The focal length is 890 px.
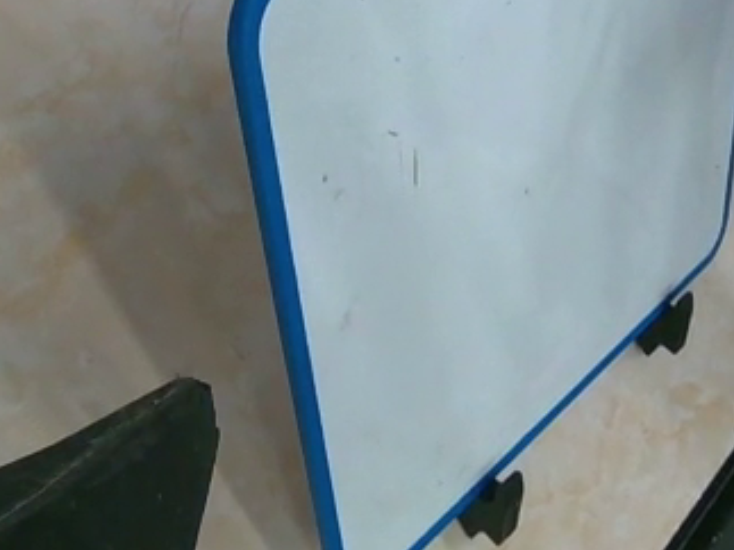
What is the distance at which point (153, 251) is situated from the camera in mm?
319

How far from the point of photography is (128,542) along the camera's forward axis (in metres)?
0.11

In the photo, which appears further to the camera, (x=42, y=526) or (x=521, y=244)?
(x=521, y=244)

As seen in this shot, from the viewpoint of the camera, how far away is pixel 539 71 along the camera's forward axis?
0.923 feet

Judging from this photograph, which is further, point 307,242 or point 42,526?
point 307,242

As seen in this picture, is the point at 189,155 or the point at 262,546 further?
the point at 189,155

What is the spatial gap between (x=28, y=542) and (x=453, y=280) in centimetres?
20.2

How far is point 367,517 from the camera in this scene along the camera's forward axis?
0.932ft

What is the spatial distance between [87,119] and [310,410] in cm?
14.2

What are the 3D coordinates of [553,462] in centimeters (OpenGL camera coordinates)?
(8.4, -8.4, -39.2)

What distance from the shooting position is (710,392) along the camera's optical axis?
46.9 centimetres

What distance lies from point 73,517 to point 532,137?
22.1cm

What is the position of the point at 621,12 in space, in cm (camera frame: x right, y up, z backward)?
(9.2, 9.4, -31.1)

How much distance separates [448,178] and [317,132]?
2.28 inches

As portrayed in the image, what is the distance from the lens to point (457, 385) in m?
0.30

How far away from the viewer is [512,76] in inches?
10.67

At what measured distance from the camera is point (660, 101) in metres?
0.35

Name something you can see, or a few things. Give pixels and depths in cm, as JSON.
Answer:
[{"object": "board", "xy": [512, 189], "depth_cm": 29.1}]
